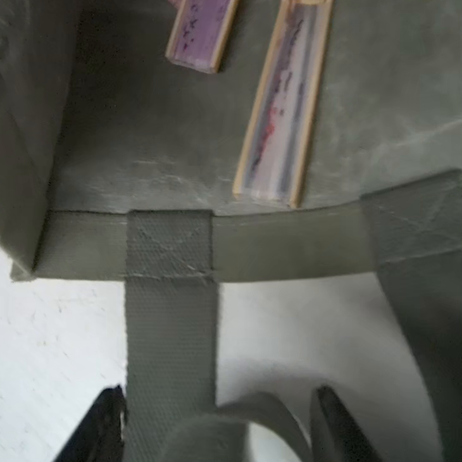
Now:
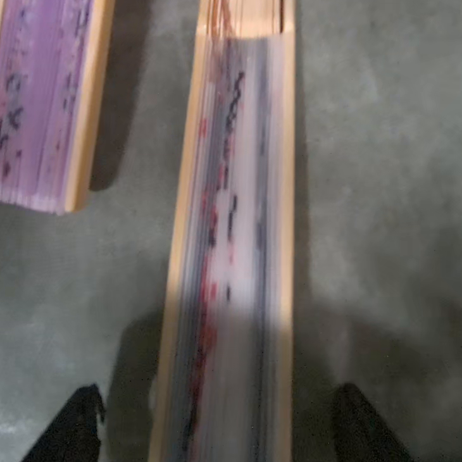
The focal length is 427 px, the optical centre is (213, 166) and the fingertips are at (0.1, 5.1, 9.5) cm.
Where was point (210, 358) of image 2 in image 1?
[270, 136]
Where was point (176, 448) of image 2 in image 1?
[249, 169]
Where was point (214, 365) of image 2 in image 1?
[271, 139]
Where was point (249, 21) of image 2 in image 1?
out of view
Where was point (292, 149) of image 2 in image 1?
[322, 54]
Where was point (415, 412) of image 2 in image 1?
[364, 163]
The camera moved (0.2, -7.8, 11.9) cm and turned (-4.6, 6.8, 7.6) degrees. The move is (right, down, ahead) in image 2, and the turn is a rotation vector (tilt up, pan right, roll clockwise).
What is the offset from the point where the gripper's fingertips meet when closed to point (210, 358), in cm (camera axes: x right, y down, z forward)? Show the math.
Same point in image 1: (270, 136)
Lens distortion: small
With the camera's turn undone = (270, 136) rotated by (4.6, -6.8, -7.6) degrees = (213, 98)
Shift in y = 98 - 358 = -260 px
Pixels from centre = 98 - 166 = -68 px
Depth = (focal length * move down - pixels from centre * move ahead) / shift = (427 * (-7.8) - (-68) * 11.9) / (-260) = (-3330.6 - (-809.2)) / (-260) = -2521.4 / (-260) = 9.7 cm
Right of the camera ~ -0.1 cm
Down from the camera ~ 4.1 cm
From the fingertips = (right, down, depth) - fingertips = (-0.1, 4.1, 9.7) - (0.1, 5.1, 9.5) = (-0.2, -1.0, 0.2) cm
Between the fingers? maybe
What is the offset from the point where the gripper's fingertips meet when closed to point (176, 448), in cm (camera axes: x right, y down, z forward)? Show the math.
Same point in image 1: (249, 169)
Lens distortion: small
With the camera's turn undone = (249, 169) rotated by (4.6, -6.8, -7.6) degrees = (196, 133)
Shift in y = 133 - 448 = -315 px
Pixels from centre = 133 - 166 = -33 px
Depth = (focal length * move down - pixels from centre * move ahead) / shift = (427 * (-7.8) - (-33) * 11.9) / (-315) = (-3330.6 - (-392.7)) / (-315) = -2937.9 / (-315) = 9.3 cm
Right of the camera ~ -0.8 cm
Down from the camera ~ 5.8 cm
From the fingertips = (right, down, depth) - fingertips = (-0.8, 5.8, 9.3) - (0.1, 5.1, 9.5) = (-0.9, 0.7, -0.2) cm
Between the fingers? yes
